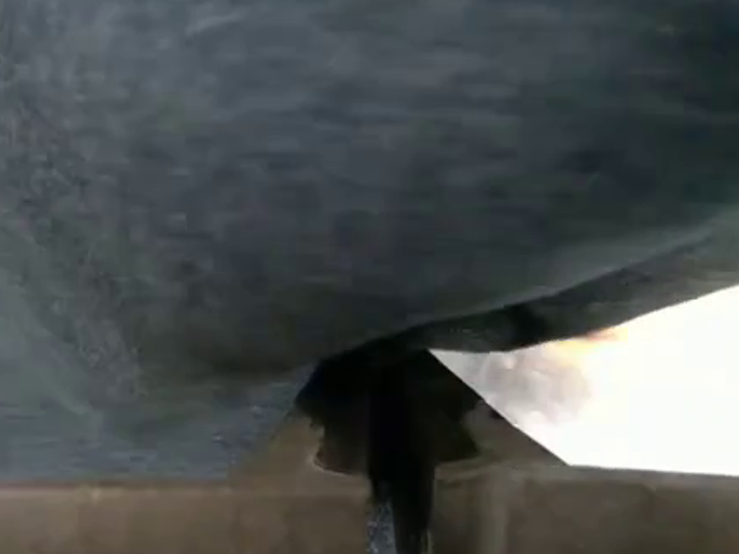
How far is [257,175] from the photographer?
7.0 centimetres

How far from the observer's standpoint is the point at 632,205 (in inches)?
2.72

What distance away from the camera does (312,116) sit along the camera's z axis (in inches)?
2.58

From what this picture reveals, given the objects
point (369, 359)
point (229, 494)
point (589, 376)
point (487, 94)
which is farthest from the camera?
point (589, 376)

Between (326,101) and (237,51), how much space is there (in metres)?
0.012

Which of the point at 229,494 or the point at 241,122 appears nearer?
the point at 229,494

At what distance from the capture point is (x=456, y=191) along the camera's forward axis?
0.068 m

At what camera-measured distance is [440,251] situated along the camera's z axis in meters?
0.073

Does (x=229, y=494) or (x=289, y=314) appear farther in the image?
(x=289, y=314)

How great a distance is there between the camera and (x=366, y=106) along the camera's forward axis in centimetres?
6.4

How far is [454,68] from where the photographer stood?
0.062m

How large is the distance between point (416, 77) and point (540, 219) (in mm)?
23

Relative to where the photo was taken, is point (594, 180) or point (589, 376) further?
point (589, 376)

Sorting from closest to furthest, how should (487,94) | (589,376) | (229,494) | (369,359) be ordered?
(229,494) < (487,94) < (369,359) < (589,376)

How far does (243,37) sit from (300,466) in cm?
4.9

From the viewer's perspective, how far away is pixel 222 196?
7.3 cm

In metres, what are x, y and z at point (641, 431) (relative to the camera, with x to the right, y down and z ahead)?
(0.100, 0.057, 0.220)

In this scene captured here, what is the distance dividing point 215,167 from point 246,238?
11 millimetres

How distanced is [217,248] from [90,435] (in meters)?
0.087

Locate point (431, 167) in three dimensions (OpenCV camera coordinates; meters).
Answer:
(0.007, -0.013, 0.067)

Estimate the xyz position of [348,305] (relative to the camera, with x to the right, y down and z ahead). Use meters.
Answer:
(-0.003, 0.004, 0.079)

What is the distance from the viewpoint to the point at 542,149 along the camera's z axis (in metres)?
0.065

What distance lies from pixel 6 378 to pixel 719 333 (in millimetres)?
246
